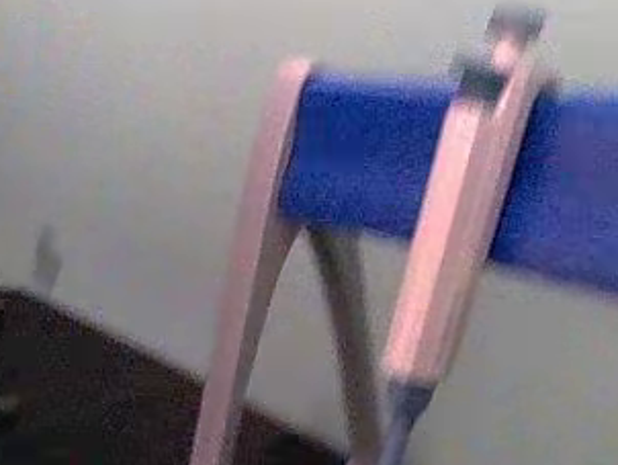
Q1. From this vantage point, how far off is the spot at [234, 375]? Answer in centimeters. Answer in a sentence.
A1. The camera is 40.2 centimeters from the spot at [234, 375].

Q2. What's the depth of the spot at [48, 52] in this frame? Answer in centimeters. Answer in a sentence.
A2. It's about 77.6 centimeters away.

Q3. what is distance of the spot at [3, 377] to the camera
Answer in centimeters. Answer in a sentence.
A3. The camera is 67.3 centimeters from the spot at [3, 377].

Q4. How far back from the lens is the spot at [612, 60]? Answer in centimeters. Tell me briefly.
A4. About 40.4 centimeters from the camera.

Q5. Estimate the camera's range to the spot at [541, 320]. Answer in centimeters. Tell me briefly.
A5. Roughly 44.9 centimeters from the viewpoint.

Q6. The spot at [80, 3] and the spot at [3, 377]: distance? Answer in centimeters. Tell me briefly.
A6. About 33.6 centimeters, straight-line.

